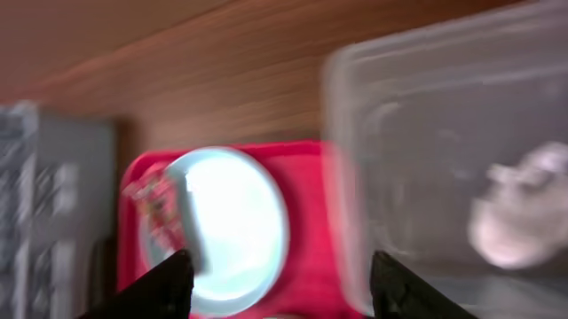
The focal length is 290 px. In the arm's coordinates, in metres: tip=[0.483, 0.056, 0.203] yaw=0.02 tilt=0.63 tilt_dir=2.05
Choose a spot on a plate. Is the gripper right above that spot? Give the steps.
Plate: pixel (231, 231)
Going straight down, the gripper lands at: (346, 219)
Gap right in the picture: about -0.127 m
Gap up in the picture: about -0.017 m
Picture right, in the arm's axes = (cos(yaw), sin(yaw)) = (cos(0.02), sin(0.02)) = (1.000, 0.020)
Picture up, in the arm's axes = (-sin(yaw), cos(yaw)) = (-0.020, 1.000)
Move = gap right * picture right + gap up * picture up = -0.127 * (1.000, 0.020) + (-0.017) * (-0.020, 1.000) = (-0.127, -0.020) m
New position = tip + move = (0.483, 0.056) + (-0.127, -0.020) = (0.356, 0.036) m
Length of the move = sqrt((-0.127)^2 + (-0.020)^2) = 0.129 m
Lined up (within 0.02 m)? 0.129 >= 0.02, so no
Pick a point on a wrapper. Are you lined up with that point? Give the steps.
Wrapper: pixel (155, 208)
Going straight down, the gripper lands at: (346, 219)
Gap right in the picture: about -0.220 m
Gap up in the picture: about 0.006 m
Picture right, in the arm's axes = (cos(yaw), sin(yaw)) = (cos(0.02), sin(0.02)) = (1.000, 0.020)
Picture up, in the arm's axes = (-sin(yaw), cos(yaw)) = (-0.020, 1.000)
Move = gap right * picture right + gap up * picture up = -0.220 * (1.000, 0.020) + 0.006 * (-0.020, 1.000) = (-0.220, 0.002) m
New position = tip + move = (0.483, 0.056) + (-0.220, 0.002) = (0.263, 0.058) m
Length of the move = sqrt((-0.220)^2 + 0.002^2) = 0.220 m
Lined up (within 0.02 m)? 0.220 >= 0.02, so no
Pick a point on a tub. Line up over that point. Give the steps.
Tub: pixel (426, 133)
Going straight down, the gripper lands at: (346, 219)
Gap right in the picture: about 0.078 m
Gap up in the picture: about 0.082 m
Picture right, in the arm's axes = (cos(yaw), sin(yaw)) = (cos(0.02), sin(0.02)) = (1.000, 0.020)
Picture up, in the arm's axes = (-sin(yaw), cos(yaw)) = (-0.020, 1.000)
Move = gap right * picture right + gap up * picture up = 0.078 * (1.000, 0.020) + 0.082 * (-0.020, 1.000) = (0.076, 0.084) m
New position = tip + move = (0.483, 0.056) + (0.076, 0.084) = (0.559, 0.140) m
Length of the move = sqrt(0.076^2 + 0.084^2) = 0.113 m
Lined up already (within 0.02 m)? 0.113 >= 0.02, so no
